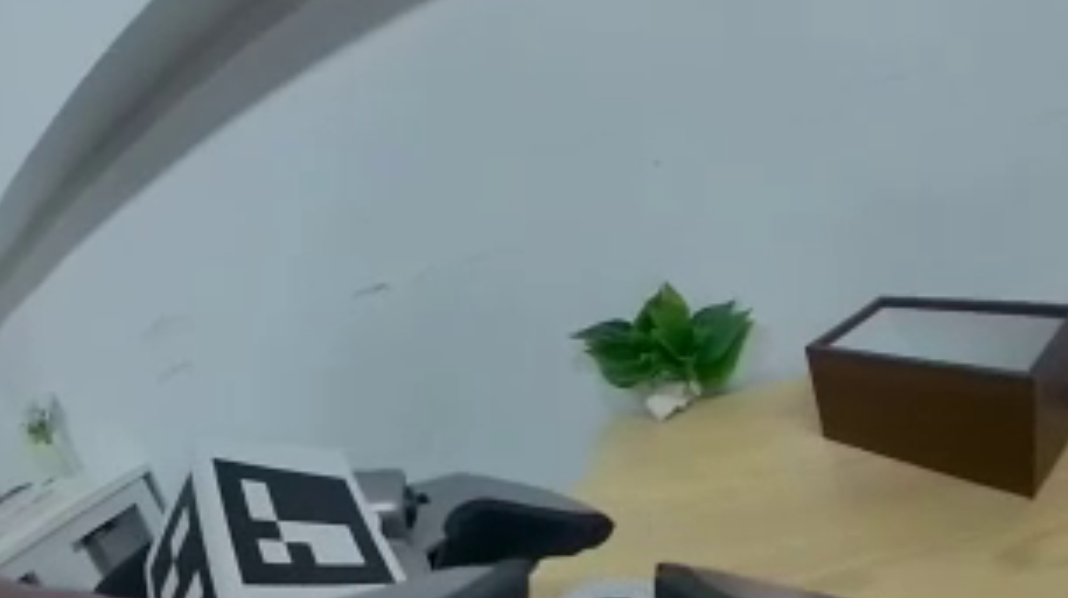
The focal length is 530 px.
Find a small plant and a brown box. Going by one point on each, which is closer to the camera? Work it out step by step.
Small plant: pixel (670, 351), depth ~ 61.1 cm
Brown box: pixel (968, 400), depth ~ 33.2 cm
Depths: 33.2 < 61.1
Closer: brown box
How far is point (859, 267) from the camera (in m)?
0.58
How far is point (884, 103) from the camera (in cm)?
52.8
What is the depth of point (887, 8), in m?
0.50
